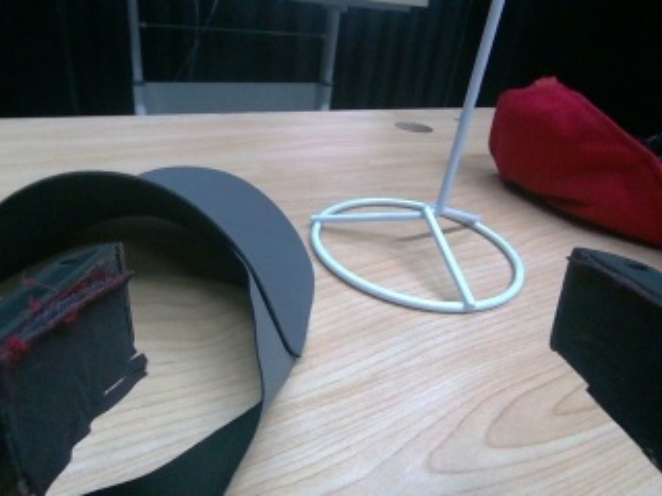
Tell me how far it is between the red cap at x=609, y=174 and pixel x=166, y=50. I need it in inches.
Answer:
74.0
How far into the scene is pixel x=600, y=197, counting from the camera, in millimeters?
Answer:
347
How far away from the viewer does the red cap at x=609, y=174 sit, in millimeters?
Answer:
339
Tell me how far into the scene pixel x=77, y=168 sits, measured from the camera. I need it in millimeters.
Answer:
348
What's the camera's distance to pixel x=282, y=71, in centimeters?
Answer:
212.2
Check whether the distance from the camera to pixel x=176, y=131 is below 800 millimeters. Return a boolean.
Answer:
true
